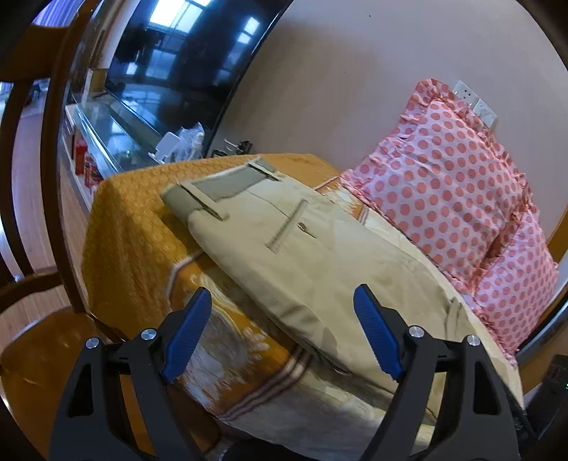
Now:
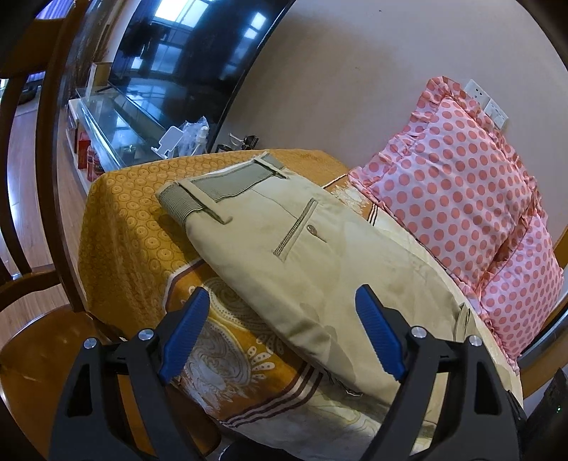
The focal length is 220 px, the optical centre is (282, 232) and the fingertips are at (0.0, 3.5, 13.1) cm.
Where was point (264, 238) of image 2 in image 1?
[258, 233]
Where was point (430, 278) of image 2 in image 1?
[420, 272]
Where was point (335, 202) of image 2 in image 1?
[325, 202]
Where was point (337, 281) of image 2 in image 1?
[325, 270]
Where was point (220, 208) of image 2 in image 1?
[218, 207]
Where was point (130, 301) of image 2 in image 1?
[133, 298]
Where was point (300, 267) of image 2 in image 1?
[290, 257]
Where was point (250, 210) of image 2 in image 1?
[245, 208]
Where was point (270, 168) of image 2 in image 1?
[263, 171]
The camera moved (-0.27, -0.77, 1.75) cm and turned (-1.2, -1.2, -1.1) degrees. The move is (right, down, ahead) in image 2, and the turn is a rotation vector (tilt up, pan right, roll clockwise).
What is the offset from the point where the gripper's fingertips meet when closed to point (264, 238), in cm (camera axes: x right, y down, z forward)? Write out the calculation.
Same point in image 1: (258, 233)
Lens distortion: small
With the camera's turn undone = (258, 233) rotated by (1.2, 1.2, 1.1) degrees = (263, 228)
Parallax in y = 228 - 238 = -10 px
Pixels from centre = 228 - 232 = -4 px
Depth = (focal length × move down - pixels from centre × move ahead) / parallax = (220 × (-0.77) - (-4) × 1.75) / (-10) = (-169.4 - (-7)) / (-10) = -162.4 / (-10) = 16.2 cm
Right of the camera = (x - centre x) × depth / focal length = (264 - 282) × 16.2 / 220 = -1.3 cm
Down from the camera = (y - centre y) × depth / focal length = (238 - 232) × 16.2 / 220 = 0.4 cm
Offset = (right, down, depth) - fingertips = (-1.3, 0.4, 16.2) - (0.0, 3.5, 13.1) = (-1.3, -3.1, 3.1) cm
Is that point where the fingertips would close? no
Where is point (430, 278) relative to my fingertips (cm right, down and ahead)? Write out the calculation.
Same point in image 1: (420, 272)
Lens distortion: too large to triangulate
Depth ≈ 27.2 cm
Right of the camera ≈ 22.4 cm
Down from the camera ≈ 7.0 cm
Offset = (right, down, depth) - fingertips = (22.4, 7.0, 27.2) - (0.0, 3.5, 13.1) = (22.4, 3.5, 14.1) cm
Is that point where the fingertips would close? no
